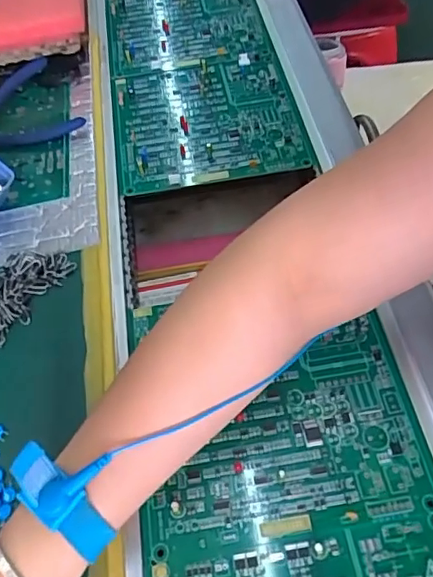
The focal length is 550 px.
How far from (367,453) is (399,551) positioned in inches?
2.26

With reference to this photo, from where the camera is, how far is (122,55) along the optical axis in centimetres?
62.0

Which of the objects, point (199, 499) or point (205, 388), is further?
point (199, 499)

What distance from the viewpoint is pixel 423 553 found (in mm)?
340

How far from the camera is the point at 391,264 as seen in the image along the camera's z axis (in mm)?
299

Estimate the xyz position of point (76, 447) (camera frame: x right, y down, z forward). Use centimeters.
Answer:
(-7.7, 8.7, 30.7)

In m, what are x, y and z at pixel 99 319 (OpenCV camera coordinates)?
(-0.091, 0.024, 0.423)

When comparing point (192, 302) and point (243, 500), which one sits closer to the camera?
point (192, 302)

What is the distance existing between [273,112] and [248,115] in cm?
2.6

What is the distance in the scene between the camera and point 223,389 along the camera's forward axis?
1.031 feet

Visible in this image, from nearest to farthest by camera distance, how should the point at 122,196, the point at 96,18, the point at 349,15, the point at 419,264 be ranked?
the point at 419,264 < the point at 122,196 < the point at 96,18 < the point at 349,15

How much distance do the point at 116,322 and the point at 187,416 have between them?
14.4 centimetres

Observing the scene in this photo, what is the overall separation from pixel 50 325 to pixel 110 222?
107mm

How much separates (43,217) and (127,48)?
0.885ft

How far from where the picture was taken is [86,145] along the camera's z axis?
51.8cm

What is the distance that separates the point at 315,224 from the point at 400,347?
0.572 feet

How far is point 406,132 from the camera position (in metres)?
0.291

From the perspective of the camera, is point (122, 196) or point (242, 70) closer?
point (122, 196)

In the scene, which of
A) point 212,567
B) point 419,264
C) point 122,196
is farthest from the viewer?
point 122,196

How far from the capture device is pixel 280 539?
1.141 ft

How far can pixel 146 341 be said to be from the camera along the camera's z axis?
328mm

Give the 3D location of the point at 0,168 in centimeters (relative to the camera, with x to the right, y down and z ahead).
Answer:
(-18.4, -10.3, 45.5)

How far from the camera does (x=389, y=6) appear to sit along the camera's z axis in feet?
3.561
